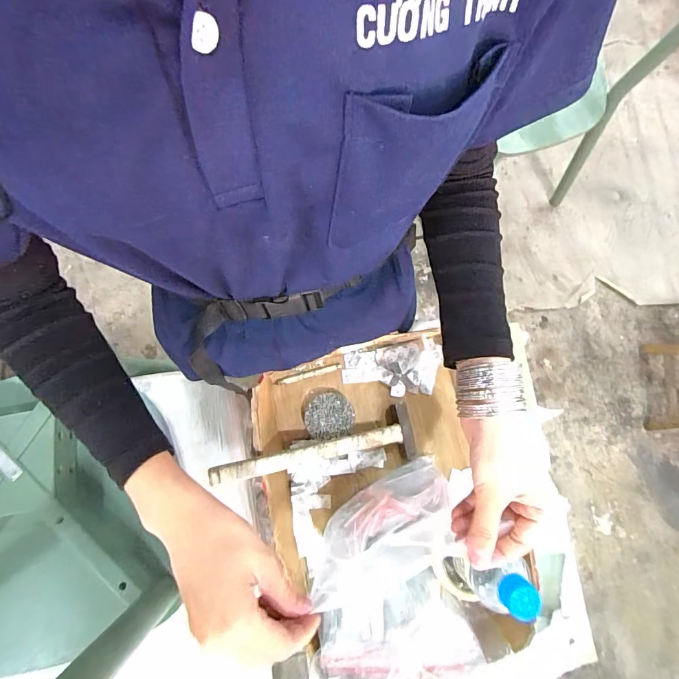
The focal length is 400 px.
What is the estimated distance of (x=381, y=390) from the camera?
0.502m

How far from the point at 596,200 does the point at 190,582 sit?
1710mm

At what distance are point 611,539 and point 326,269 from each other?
4.903ft

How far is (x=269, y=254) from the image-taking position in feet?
0.817

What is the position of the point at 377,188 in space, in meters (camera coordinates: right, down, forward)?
(0.019, -0.075, 0.200)

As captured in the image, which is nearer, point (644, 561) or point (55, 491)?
point (55, 491)

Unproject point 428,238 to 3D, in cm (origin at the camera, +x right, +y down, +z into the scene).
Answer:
(8.4, -9.5, 37.9)

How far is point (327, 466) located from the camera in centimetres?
47.5

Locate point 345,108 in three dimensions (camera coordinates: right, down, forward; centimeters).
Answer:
(0.2, -9.5, 16.5)

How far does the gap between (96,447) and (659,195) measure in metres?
1.938

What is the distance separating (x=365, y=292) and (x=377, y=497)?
0.210 m

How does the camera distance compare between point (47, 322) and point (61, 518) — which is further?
point (61, 518)

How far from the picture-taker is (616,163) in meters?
1.510

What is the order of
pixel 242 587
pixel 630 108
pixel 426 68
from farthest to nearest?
pixel 630 108 → pixel 242 587 → pixel 426 68

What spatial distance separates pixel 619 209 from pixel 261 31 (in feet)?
5.652

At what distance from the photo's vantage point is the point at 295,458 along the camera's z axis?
0.431 m

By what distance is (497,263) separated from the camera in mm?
343

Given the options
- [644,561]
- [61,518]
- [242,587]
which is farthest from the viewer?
[644,561]

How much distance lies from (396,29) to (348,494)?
0.445m

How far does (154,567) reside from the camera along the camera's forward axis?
22.57 inches

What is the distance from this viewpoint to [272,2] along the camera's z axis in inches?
5.39

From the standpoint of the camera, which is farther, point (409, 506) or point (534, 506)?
point (409, 506)

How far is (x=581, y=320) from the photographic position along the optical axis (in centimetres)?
141.0
